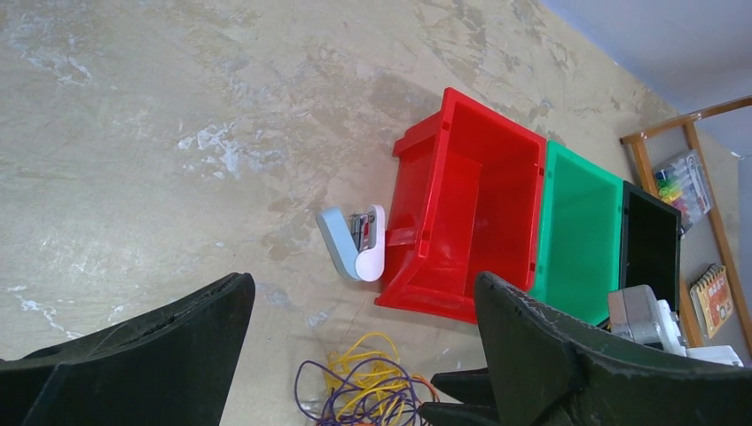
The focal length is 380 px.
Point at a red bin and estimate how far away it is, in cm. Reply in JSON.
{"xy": [466, 203], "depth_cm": 40.1}
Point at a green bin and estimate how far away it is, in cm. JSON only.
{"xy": [583, 191], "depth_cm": 42.9}
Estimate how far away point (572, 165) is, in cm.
37.5
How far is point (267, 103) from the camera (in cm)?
31.4
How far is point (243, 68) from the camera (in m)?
0.308
